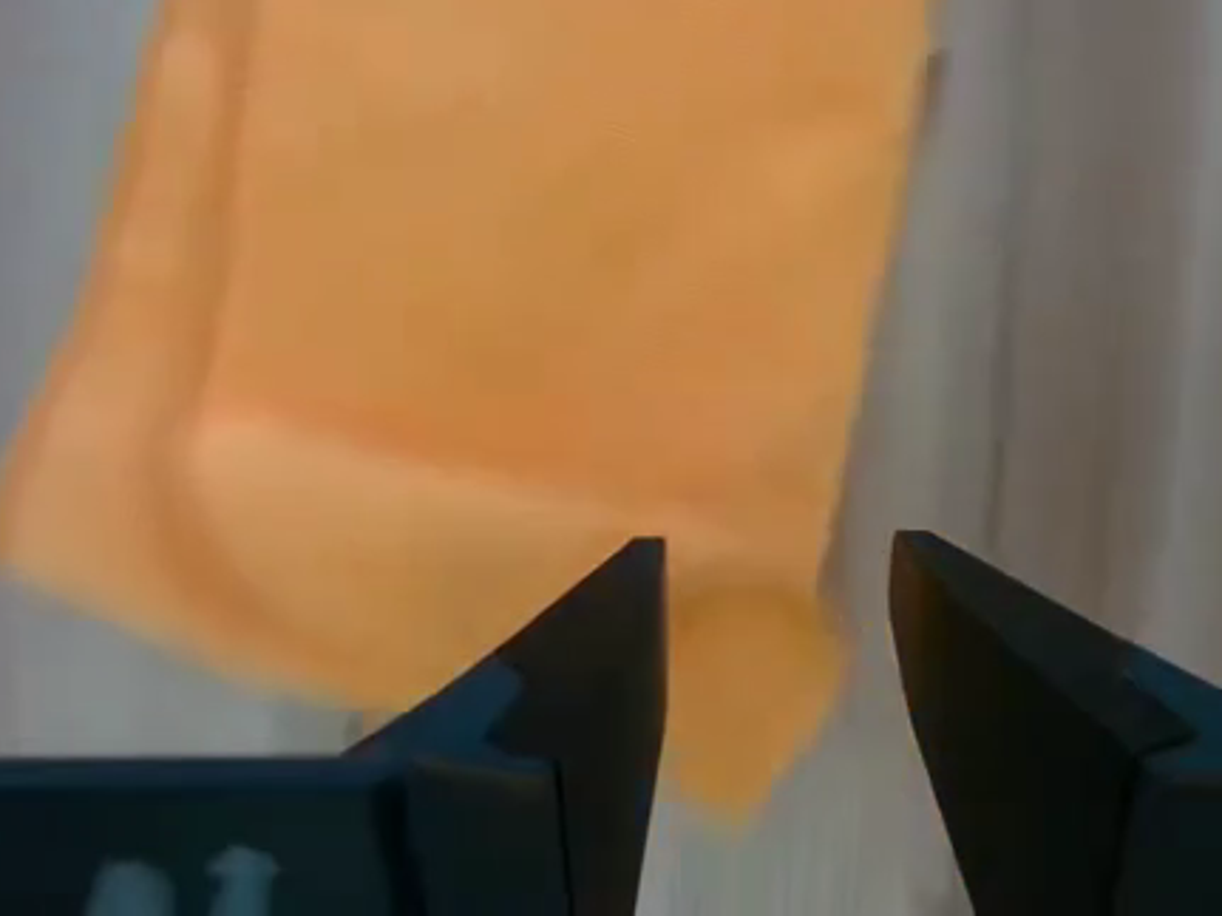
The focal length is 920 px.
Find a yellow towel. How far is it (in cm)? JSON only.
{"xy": [474, 80], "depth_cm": 18.1}
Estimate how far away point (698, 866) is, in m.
0.182
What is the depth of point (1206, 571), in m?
0.172
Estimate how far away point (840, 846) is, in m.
0.179
